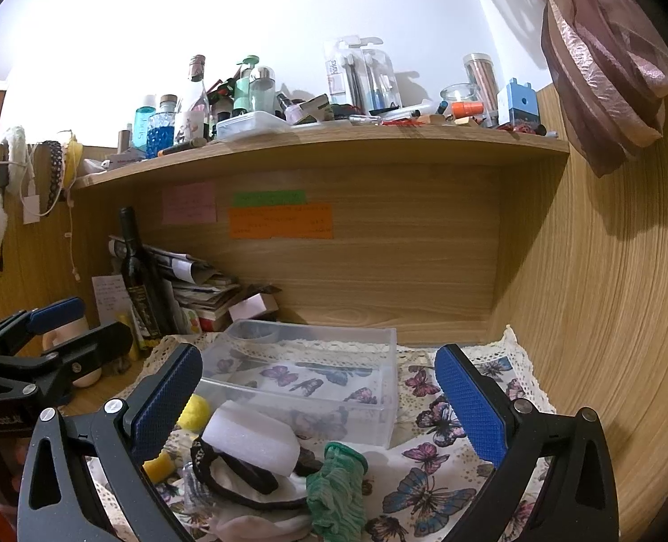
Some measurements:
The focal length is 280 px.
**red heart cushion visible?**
Nope.

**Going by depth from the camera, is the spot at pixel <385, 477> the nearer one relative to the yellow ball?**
Yep.

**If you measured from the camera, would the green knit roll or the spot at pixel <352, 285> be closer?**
The green knit roll.

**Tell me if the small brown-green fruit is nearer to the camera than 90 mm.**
I can't tell, because I don't see any small brown-green fruit.

